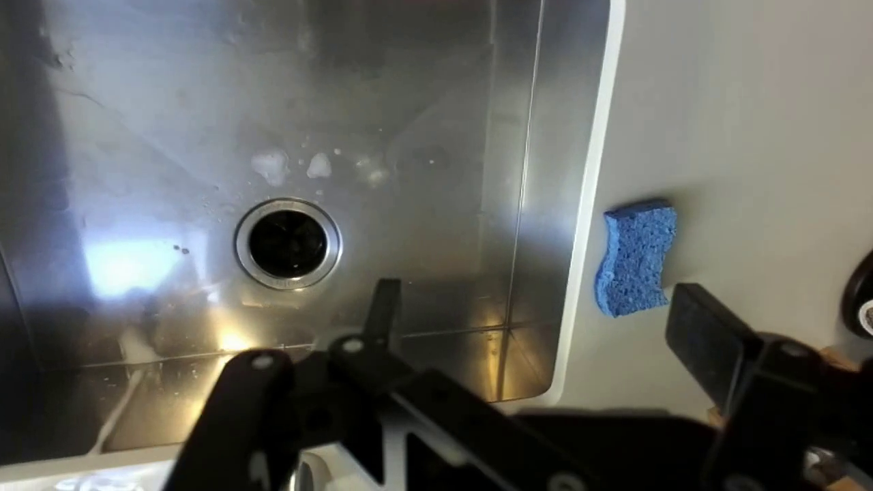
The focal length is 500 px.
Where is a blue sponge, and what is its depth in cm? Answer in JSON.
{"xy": [638, 260], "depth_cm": 45.1}
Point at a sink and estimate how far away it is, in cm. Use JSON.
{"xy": [408, 82], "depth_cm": 53.9}
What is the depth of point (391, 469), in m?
0.10
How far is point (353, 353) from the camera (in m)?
0.11
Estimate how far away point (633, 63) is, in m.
0.40
